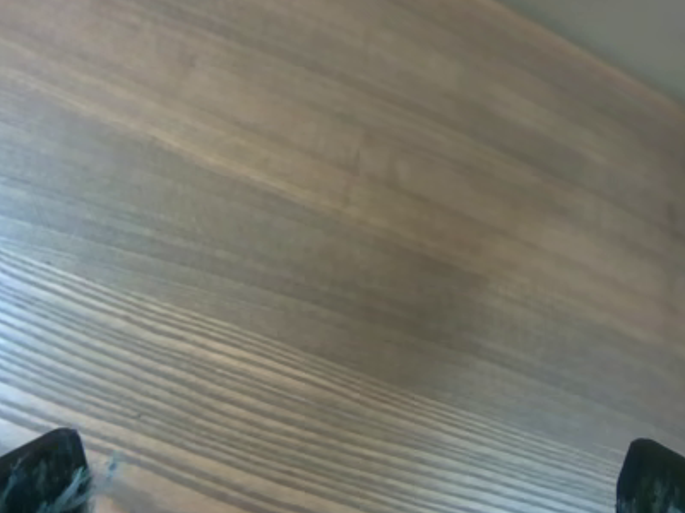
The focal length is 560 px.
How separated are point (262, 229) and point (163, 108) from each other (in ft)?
0.422

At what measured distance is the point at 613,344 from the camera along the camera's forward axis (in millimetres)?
530

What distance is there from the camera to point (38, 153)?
1.329ft

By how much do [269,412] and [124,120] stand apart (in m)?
0.252

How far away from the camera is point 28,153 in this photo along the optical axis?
0.402 metres

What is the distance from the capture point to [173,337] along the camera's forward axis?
38.8 centimetres

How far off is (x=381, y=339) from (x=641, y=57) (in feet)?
1.844

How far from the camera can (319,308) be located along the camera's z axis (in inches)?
17.12

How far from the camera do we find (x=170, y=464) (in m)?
0.357

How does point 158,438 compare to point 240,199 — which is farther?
point 240,199

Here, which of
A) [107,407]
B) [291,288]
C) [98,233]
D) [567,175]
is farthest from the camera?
[567,175]

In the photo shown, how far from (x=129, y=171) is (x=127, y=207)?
30mm

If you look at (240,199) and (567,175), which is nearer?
(240,199)

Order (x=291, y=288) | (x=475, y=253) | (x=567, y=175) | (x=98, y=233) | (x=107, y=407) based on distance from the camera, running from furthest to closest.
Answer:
(x=567, y=175)
(x=475, y=253)
(x=291, y=288)
(x=98, y=233)
(x=107, y=407)

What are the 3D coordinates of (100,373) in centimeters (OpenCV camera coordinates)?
(-15.7, 7.6, 36.3)

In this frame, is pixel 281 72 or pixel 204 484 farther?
pixel 281 72

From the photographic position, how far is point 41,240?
0.383 meters

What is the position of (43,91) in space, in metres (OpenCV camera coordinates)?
(-0.225, -0.124, 0.425)

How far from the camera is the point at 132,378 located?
0.368 meters

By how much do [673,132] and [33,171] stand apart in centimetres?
73.0

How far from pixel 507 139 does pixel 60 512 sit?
572 mm

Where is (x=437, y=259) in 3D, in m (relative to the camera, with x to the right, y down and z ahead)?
(0.085, 0.002, 0.494)

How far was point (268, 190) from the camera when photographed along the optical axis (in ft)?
1.510
